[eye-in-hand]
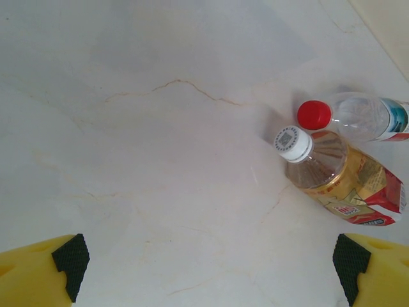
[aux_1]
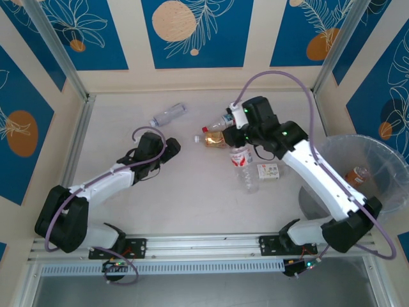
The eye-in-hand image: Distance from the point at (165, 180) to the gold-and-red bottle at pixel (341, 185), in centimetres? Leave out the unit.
16.4

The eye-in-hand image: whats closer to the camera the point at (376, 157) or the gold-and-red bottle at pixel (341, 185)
gold-and-red bottle at pixel (341, 185)

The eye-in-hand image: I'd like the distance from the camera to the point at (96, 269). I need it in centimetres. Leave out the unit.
16.0

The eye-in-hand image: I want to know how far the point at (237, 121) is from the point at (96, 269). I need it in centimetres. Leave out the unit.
16.7

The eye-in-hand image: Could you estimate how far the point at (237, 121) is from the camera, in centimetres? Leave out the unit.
24.1

